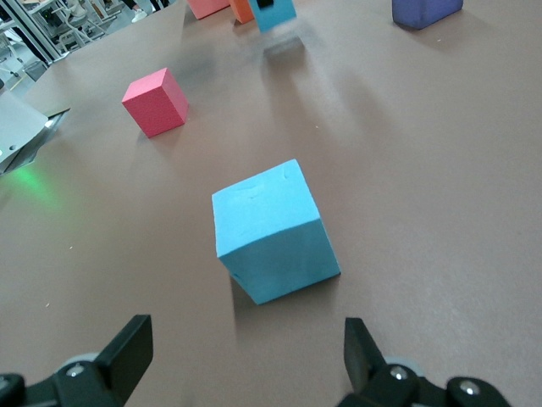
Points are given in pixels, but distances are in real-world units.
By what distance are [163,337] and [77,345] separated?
8.0 centimetres

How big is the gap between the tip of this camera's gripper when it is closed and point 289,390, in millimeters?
53

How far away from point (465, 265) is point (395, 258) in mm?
40

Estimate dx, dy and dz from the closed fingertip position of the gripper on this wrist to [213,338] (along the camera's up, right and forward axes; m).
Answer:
(-0.031, -0.029, 0.058)

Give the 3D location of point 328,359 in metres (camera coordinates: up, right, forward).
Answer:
(-0.089, 0.032, 0.188)

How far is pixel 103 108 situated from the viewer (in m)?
0.628

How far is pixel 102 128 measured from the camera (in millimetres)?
561

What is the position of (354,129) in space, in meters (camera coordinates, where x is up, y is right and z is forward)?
(0.074, 0.080, 0.322)

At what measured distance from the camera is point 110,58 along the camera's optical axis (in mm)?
894

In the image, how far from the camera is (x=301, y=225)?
0.603ft

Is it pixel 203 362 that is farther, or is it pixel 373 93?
pixel 373 93

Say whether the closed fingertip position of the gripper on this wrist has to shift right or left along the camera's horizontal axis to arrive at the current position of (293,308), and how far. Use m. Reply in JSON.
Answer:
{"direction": "right", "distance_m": 0.024}

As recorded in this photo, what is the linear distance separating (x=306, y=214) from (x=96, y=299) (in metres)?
0.214

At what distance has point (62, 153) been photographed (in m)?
0.548

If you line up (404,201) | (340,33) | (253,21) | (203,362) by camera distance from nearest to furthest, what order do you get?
(203,362), (404,201), (340,33), (253,21)

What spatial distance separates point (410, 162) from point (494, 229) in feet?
0.279

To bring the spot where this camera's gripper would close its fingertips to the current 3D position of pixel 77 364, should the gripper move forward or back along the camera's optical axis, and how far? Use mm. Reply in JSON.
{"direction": "back", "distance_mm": 56}

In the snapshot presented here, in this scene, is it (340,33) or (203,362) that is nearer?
(203,362)

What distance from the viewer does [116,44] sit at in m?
1.001

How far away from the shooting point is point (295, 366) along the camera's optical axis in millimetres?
191

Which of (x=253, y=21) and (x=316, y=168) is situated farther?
(x=253, y=21)

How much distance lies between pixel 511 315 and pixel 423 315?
4.3 centimetres

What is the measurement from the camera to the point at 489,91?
0.292 metres

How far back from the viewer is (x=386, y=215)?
0.789ft

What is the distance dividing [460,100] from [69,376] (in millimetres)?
340

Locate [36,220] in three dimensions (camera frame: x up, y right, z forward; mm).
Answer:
(-21, -304, 418)

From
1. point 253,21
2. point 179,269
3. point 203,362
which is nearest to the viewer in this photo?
point 203,362
